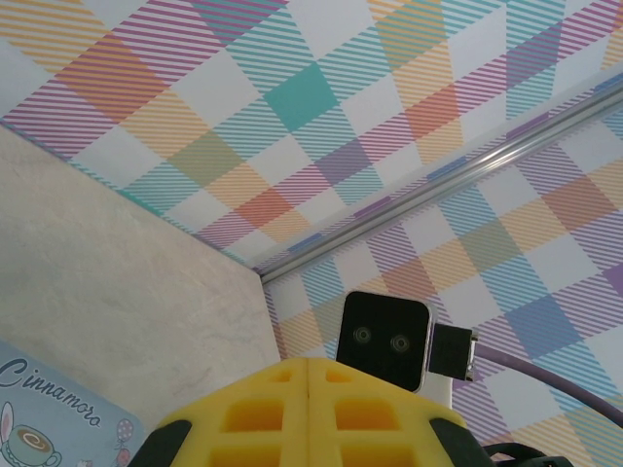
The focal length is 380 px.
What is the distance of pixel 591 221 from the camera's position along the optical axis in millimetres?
696

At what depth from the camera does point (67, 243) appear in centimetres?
43.5

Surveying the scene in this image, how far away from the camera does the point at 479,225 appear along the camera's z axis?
781mm

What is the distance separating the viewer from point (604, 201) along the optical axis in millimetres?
699

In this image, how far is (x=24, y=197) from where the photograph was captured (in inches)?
16.24

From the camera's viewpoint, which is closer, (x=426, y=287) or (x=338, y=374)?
(x=338, y=374)

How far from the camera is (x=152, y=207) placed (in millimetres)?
644

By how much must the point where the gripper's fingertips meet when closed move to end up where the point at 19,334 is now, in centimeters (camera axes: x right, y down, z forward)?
(-25.8, 5.4, 24.7)

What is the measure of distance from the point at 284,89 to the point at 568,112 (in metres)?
0.598

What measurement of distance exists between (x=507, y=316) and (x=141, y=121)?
0.687 meters

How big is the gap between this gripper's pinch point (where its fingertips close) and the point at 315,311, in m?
0.787

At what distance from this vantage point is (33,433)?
0.243 meters

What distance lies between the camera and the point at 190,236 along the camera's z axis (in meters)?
0.689

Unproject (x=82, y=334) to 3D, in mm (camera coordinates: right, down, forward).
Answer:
(-234, 104, 397)

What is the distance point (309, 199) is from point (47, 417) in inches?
22.57

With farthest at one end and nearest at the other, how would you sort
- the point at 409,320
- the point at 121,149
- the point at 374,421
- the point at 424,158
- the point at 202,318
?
the point at 424,158
the point at 202,318
the point at 121,149
the point at 409,320
the point at 374,421

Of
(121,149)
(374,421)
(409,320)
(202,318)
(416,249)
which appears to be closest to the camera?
(374,421)

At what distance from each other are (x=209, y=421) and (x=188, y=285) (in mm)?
579

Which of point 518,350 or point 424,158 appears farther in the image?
point 424,158

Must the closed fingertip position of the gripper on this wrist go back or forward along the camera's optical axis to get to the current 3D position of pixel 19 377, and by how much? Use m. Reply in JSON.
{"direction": "forward", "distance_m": 0.158}

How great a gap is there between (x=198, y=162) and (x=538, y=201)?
2.124ft

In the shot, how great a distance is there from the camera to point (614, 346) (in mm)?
612

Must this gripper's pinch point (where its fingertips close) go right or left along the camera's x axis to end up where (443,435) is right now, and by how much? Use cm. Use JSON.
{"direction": "right", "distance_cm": 2.0}

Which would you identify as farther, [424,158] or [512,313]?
[424,158]

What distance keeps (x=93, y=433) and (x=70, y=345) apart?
0.437 feet

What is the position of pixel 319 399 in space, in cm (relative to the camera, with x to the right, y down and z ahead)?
(0.3, 3.0, 6.9)

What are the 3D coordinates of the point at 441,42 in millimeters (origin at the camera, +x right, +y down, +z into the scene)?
(196, -278, 547)
